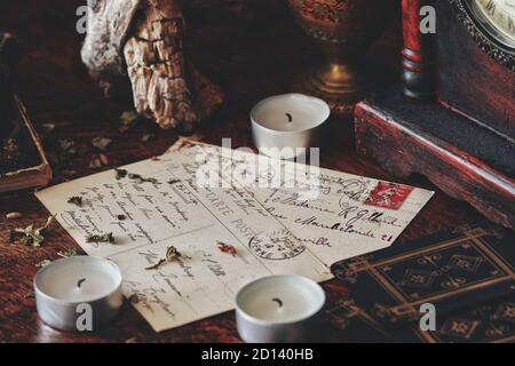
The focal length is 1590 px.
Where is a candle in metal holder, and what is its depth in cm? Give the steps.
Position in the image: (78, 293)
Edges: (36, 299), (120, 287)
Span in pixels = √((120 - 36)² + (299 - 287)²) = 85 px
Physical span ≈ 3.7 cm
Depth = focal length × physical span / span in pixels = 1590 × 3.7 / 85 = 69.2 cm
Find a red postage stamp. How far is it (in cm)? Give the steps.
Position in the image: (388, 196)
Edges: (365, 200), (412, 190)
Span in pixels = √((412 - 365)² + (200 - 190)²) = 48 px
Physical span ≈ 2.3 cm
Depth = focal length × physical span / span in pixels = 1590 × 2.3 / 48 = 76.2 cm
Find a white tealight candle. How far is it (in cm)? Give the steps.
Position in the image: (278, 309)
Edges: (237, 319), (324, 297)
Span in pixels = √((324 - 237)² + (319 - 297)²) = 90 px
Physical span ≈ 3.8 cm
Depth = focal length × physical span / span in pixels = 1590 × 3.8 / 90 = 67.1 cm
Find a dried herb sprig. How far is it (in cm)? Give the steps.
Position in the image: (168, 257)
Edges: (145, 269), (180, 253)
Span in pixels = √((180 - 145)² + (269 - 253)²) = 38 px
Physical span ≈ 1.7 cm
Depth = focal length × physical span / span in pixels = 1590 × 1.7 / 38 = 71.1 cm
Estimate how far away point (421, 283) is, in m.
0.695
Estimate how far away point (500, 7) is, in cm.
71.3
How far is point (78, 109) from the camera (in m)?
0.852
